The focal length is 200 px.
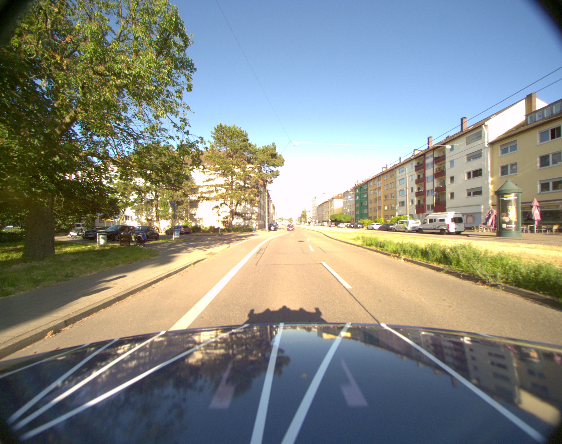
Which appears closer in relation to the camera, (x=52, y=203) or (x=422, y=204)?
(x=52, y=203)

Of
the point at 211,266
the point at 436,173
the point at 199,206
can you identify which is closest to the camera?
the point at 211,266

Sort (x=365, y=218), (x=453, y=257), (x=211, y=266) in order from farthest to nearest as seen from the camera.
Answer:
(x=365, y=218) → (x=211, y=266) → (x=453, y=257)

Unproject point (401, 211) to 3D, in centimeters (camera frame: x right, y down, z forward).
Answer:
(2940, -309, 4862)

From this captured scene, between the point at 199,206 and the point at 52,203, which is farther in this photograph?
the point at 199,206

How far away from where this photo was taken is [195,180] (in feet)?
152

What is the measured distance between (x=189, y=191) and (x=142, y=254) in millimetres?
36441

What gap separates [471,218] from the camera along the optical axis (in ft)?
100

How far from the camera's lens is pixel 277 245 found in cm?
1426

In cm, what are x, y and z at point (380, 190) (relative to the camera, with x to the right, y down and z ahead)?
(2920, -1018, 5870)

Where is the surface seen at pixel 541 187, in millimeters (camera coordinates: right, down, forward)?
(31101, -4349, 23647)

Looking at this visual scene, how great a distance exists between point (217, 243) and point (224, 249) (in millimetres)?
5679

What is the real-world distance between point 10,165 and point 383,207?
63.5 meters

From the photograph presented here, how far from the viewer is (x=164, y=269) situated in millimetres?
7039

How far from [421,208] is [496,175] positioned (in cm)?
1479

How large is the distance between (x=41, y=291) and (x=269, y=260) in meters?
6.69

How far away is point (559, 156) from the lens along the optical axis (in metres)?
21.3

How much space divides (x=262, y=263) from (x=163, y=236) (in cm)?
2466

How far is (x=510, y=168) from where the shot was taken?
1025 inches

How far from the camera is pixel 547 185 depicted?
23.7m

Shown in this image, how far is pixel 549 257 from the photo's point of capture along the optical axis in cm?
715

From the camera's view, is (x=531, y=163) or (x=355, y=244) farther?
(x=531, y=163)

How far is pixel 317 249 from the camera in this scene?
39.3 ft
